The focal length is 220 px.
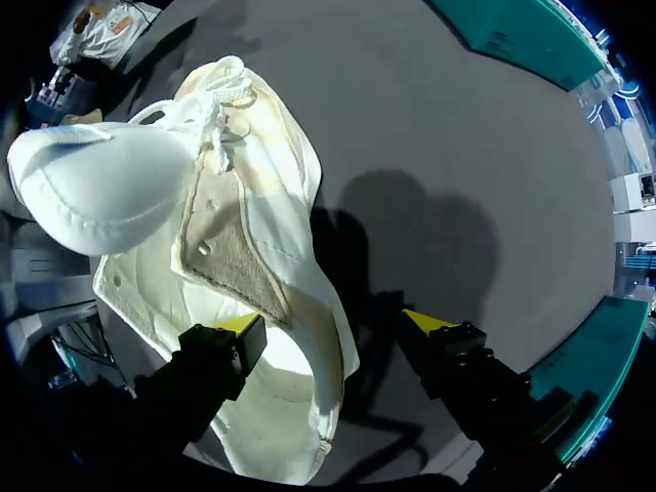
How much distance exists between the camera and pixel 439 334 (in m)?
0.07

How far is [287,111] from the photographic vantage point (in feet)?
0.53

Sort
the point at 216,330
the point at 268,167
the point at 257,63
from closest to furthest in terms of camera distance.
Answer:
the point at 216,330 < the point at 268,167 < the point at 257,63

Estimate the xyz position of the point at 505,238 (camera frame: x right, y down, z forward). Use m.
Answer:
(0.158, 0.002, 0.153)

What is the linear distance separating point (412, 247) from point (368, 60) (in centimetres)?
18.6

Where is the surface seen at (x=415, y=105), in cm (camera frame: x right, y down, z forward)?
(7.5, -11.8, 16.1)

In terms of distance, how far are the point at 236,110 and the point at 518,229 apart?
286 mm

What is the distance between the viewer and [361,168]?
0.530 ft

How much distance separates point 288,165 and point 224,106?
10.0 centimetres

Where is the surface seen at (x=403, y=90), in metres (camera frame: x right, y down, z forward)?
(0.066, -0.135, 0.162)

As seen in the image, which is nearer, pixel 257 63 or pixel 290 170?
pixel 290 170

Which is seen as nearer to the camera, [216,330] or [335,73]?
[216,330]

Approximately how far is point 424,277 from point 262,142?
165 mm

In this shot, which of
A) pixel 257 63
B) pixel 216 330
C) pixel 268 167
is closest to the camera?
pixel 216 330

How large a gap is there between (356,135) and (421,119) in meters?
0.06

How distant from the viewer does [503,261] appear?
5.99 inches

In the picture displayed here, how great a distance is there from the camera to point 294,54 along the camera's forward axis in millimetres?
169

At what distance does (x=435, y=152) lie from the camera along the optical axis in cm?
15.9

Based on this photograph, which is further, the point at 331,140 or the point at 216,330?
the point at 331,140

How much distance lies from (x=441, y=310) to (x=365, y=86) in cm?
20.6

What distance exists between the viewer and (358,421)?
154 millimetres

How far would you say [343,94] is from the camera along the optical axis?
16.4cm

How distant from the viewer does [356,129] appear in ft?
0.53
